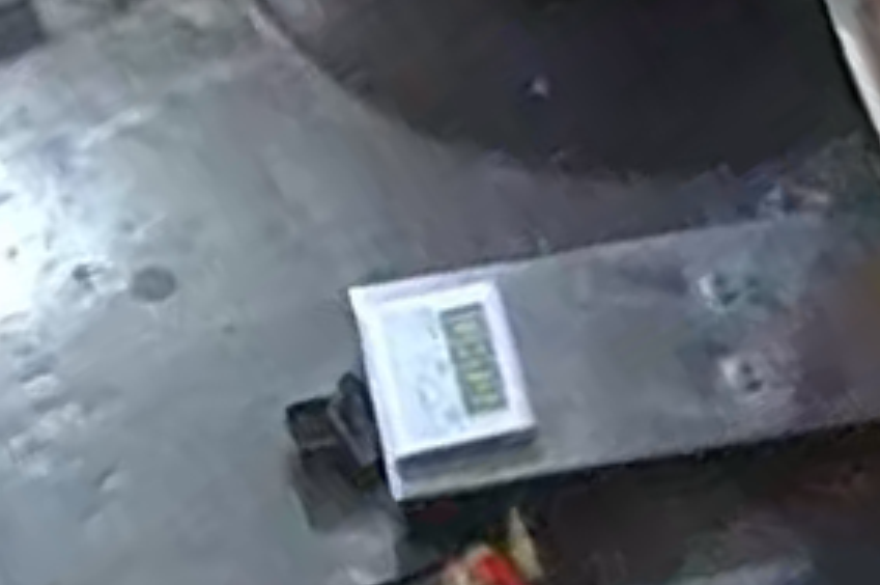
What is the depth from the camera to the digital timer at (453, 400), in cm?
64.2
